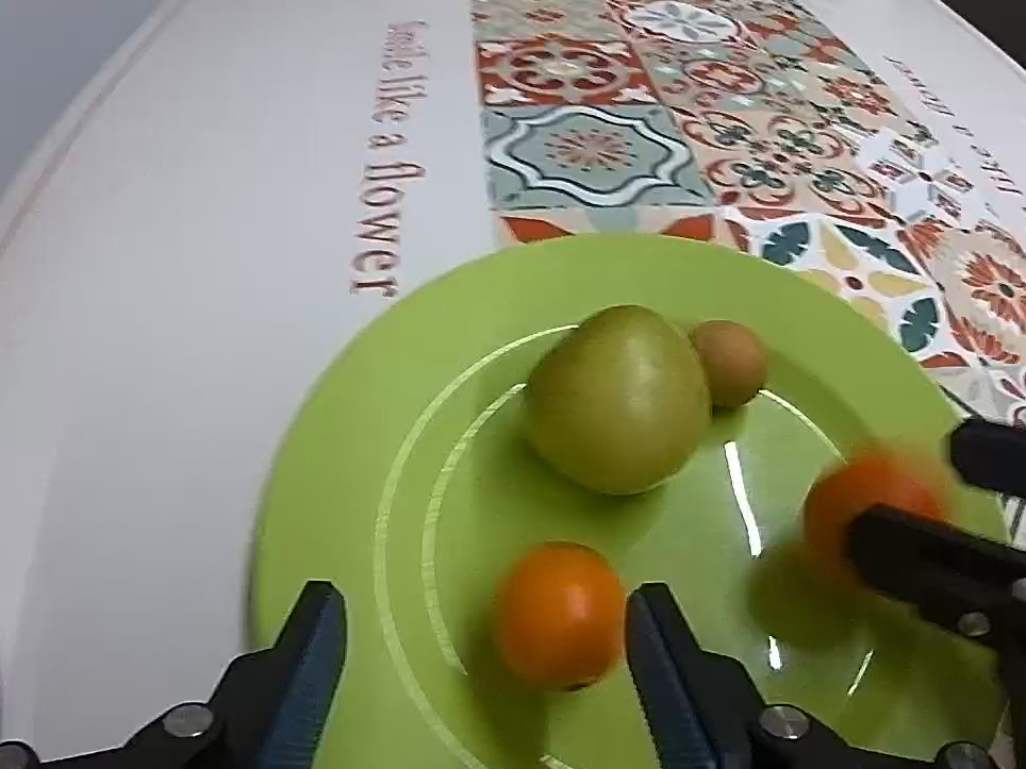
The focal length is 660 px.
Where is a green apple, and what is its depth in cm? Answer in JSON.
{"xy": [618, 412], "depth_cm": 15.4}
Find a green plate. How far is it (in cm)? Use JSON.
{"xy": [377, 454], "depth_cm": 18.1}
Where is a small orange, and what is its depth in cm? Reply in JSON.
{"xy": [560, 616], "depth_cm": 13.3}
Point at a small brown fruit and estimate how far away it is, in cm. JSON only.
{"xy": [730, 364], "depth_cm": 18.4}
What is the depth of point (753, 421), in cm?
19.5
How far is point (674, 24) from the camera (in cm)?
38.3
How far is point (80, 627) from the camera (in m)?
0.168
